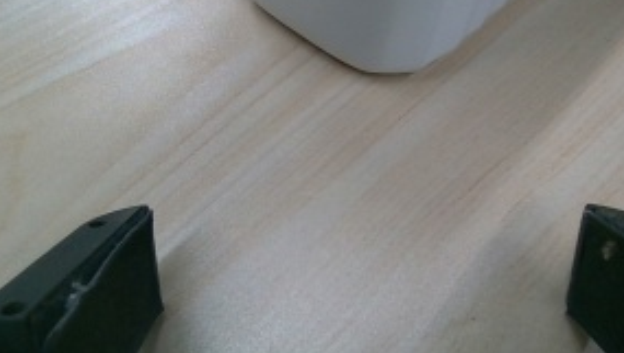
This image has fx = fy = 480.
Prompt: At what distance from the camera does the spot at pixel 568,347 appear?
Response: That's 12.5cm.

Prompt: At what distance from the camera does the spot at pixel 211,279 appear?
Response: That's 13.4cm.

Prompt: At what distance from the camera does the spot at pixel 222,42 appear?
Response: That's 18.0cm.

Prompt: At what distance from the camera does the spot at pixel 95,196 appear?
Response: That's 14.8cm.

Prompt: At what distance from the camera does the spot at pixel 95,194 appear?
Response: That's 14.8cm.

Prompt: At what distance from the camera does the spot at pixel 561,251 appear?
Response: That's 13.8cm.

